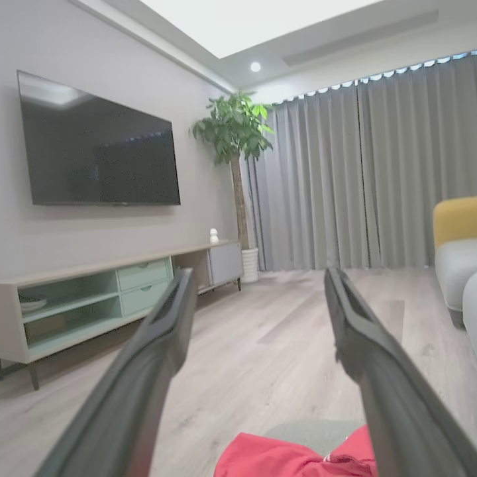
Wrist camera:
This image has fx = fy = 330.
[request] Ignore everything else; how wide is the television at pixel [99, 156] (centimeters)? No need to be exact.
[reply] Probably around 73 centimeters.
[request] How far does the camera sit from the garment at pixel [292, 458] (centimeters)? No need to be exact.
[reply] 34 centimeters, roughly.
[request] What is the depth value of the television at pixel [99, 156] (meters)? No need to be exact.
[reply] Its depth is about 2.11 meters.
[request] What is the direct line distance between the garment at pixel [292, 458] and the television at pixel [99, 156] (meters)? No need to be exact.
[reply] Close to 2.25 meters.
